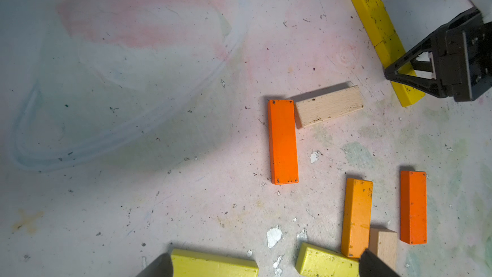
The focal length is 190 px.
Query: Which of these is nearer to the robot's fingertips: the orange block seen at 281,126 or the orange wooden plank seen at 359,189?
Result: The orange block, it's closer.
Query: Give the depth of the yellow block seen at 321,264 relative to the camera.
Result: Approximately 8.4in.
Query: In image space from the wrist cam, does the gripper go up or down toward the yellow block seen at 321,264?
Result: Nudge it down.
Query: Sideways distance, fingertips to the yellow block seen at 321,264?
Result: Probably 2.4in right.
